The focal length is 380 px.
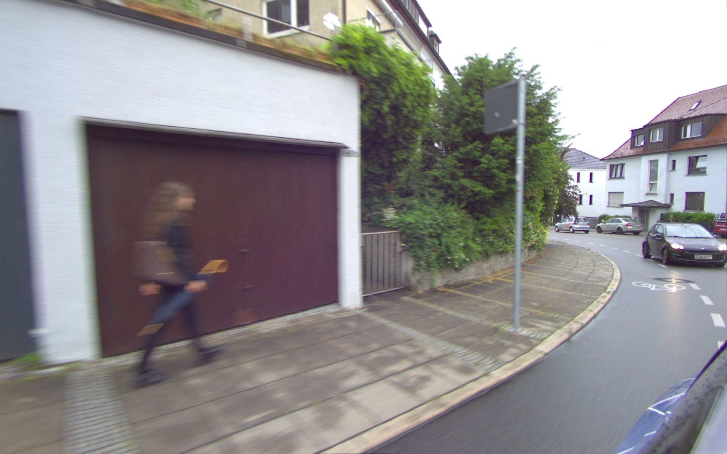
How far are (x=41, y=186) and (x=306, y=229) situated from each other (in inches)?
110

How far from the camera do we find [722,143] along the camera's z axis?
97.7 feet

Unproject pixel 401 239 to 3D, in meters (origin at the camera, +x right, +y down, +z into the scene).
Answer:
(0.77, 0.29, 6.77)

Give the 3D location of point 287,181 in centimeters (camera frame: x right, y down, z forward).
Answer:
(-93, -52, 489)

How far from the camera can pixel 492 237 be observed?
8789 millimetres

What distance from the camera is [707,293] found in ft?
25.9

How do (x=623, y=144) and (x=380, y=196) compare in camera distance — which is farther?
(x=623, y=144)

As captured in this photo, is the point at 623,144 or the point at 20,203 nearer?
the point at 20,203

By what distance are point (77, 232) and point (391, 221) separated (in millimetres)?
4784

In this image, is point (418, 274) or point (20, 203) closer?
point (20, 203)

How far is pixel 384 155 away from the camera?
720 cm

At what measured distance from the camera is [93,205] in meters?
3.52

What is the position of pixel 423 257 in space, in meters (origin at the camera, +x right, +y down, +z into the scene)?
(1.14, 0.59, 6.58)

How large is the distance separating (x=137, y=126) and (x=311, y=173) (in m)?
2.15

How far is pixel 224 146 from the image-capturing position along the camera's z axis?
14.3 ft

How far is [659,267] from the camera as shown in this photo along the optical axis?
12.4 metres

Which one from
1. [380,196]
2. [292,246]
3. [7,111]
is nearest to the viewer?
[7,111]

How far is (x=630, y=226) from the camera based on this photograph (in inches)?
1306

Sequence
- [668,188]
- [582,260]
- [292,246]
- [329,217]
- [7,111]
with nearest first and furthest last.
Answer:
[7,111] → [292,246] → [329,217] → [582,260] → [668,188]

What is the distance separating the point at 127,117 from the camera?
360cm

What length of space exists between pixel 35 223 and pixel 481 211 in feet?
25.6

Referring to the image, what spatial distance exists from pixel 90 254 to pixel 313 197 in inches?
101

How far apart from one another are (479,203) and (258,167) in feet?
19.0
